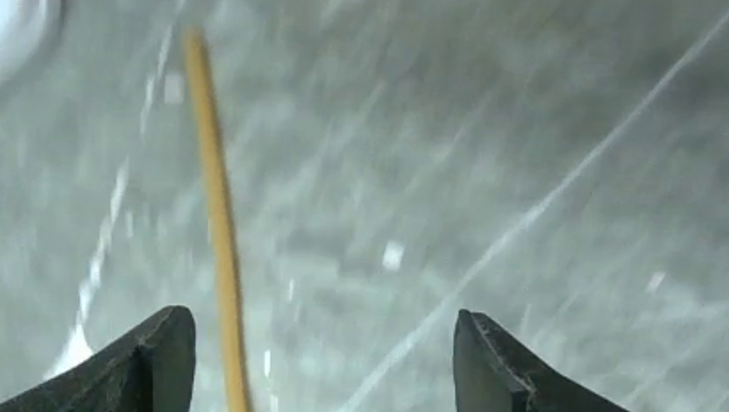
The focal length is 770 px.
The scene depth at point (x=530, y=6) is 0.287 metres.
From where the picture was taken, point (x=237, y=25) is about 0.309 metres away.
Measured from the camera, point (x=452, y=221) is 0.297 metres away.
